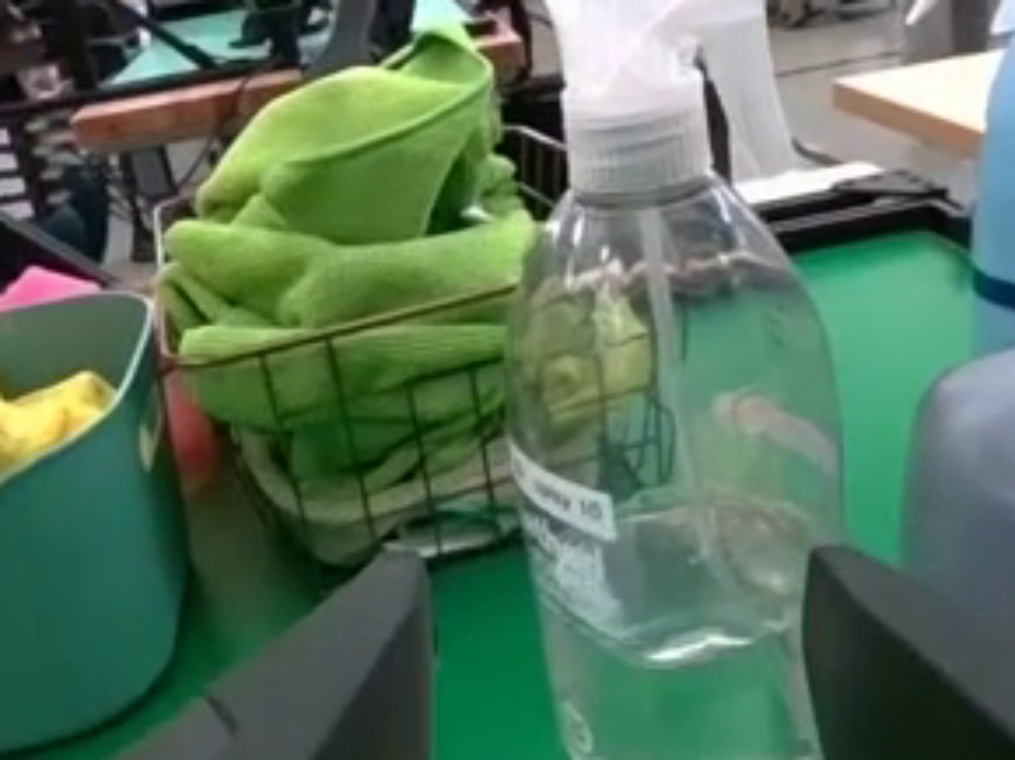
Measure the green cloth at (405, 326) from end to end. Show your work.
Actual size ~ 16.2 cm
Opposite edges: (262, 114), (486, 445)
Size in pixels = sqrt((486 - 262)**2 + (445 - 114)**2) = 400 px
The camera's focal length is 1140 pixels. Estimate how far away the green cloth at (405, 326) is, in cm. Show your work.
Distance from the camera = focal length * actual size / size in pixels = 1140 * 16.2 / 400 = 46.2 cm
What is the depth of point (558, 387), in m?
0.264
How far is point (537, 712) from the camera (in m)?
0.397
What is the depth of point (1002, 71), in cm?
32.3
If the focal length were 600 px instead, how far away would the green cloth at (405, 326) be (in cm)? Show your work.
Distance from the camera = focal length * actual size / size in pixels = 600 * 16.2 / 400 = 24.3 cm
